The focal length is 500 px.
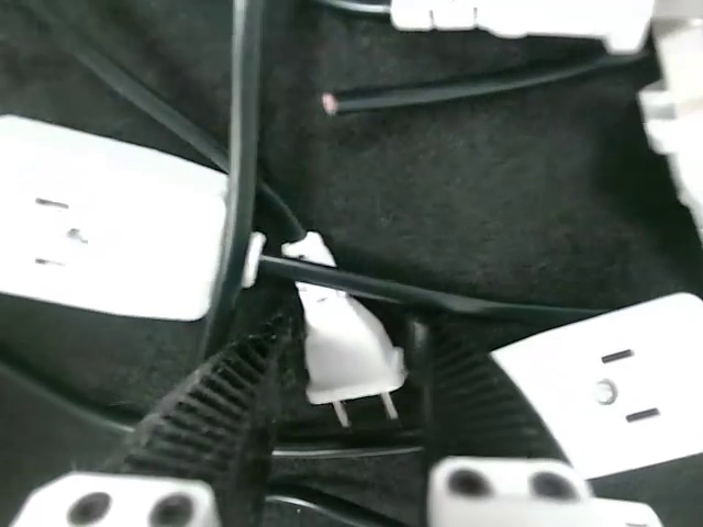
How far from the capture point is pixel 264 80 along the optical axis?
9.7cm

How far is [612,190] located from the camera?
10.6 centimetres

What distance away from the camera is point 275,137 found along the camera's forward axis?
0.102 meters

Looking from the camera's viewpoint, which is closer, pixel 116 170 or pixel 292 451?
pixel 116 170

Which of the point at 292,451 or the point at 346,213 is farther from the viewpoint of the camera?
the point at 292,451

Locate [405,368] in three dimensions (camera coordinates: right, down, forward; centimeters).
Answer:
(1.5, 2.8, 12.4)

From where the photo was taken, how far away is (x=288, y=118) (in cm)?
10.0

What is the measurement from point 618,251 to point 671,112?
0.105 feet

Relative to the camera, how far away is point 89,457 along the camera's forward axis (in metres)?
0.141

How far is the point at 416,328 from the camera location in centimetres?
11.5

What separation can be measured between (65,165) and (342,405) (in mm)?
86

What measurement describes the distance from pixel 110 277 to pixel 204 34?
0.049m

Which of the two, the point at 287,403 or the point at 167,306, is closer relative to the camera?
the point at 167,306

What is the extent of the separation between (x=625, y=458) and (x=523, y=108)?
9.3 cm

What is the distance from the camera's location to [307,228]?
11.1 centimetres

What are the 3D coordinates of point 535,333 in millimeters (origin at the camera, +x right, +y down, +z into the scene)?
(46, 19, 121)

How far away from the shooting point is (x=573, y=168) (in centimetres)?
10.4
